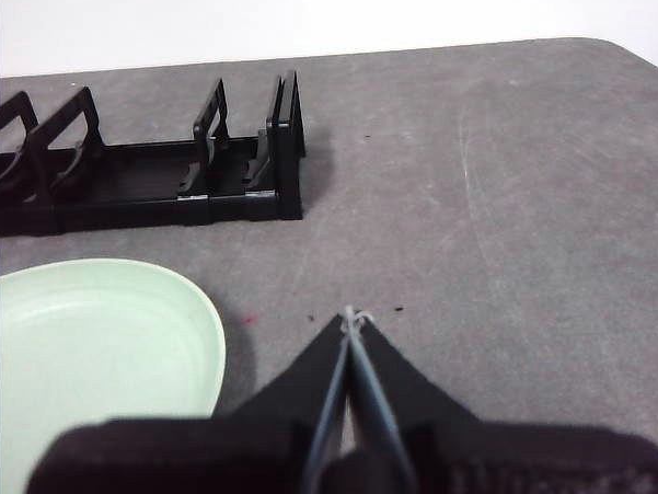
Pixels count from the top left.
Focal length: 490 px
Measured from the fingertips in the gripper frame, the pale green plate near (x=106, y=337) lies 142 mm left, 89 mm down and 129 mm forward.
